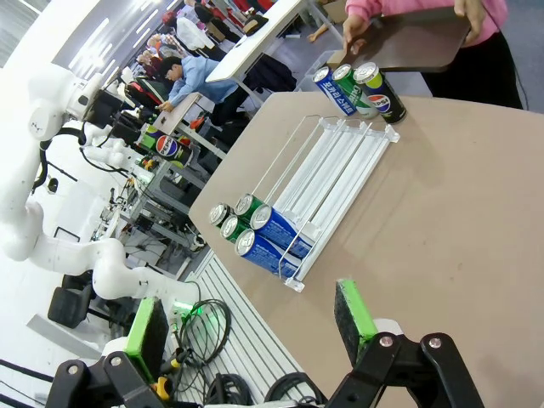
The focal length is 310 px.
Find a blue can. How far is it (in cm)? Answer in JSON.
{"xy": [253, 248], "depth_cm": 53.1}
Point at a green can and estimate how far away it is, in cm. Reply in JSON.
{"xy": [342, 76], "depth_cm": 62.8}
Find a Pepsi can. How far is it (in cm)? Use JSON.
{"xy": [380, 93], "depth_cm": 56.3}
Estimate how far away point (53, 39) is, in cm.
303.2
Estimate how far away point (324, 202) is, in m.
0.655
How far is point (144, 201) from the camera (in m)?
2.488
